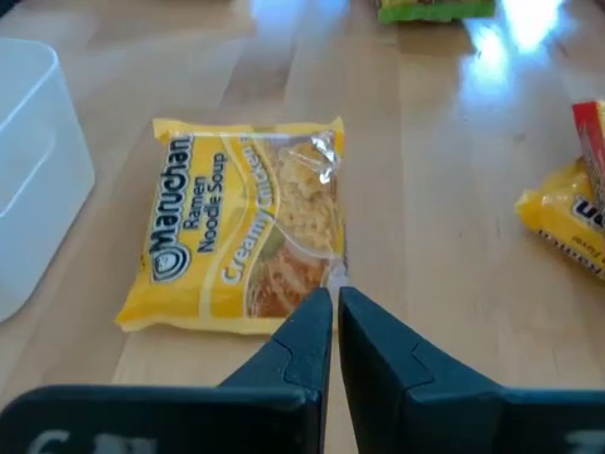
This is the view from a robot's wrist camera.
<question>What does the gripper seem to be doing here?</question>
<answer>It seems to be reaching for packets on a table, perhaps to pick one up.</answer>
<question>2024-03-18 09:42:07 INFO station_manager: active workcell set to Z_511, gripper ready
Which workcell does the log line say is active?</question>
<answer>Z_511</answer>
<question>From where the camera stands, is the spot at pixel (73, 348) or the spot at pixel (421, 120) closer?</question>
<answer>The spot at pixel (73, 348)</answer>
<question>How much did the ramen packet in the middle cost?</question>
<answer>Can't tell from the photo</answer>
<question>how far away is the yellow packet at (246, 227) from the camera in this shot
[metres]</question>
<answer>0.211 metres</answer>
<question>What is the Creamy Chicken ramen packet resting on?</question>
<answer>A wooden tabletop</answer>
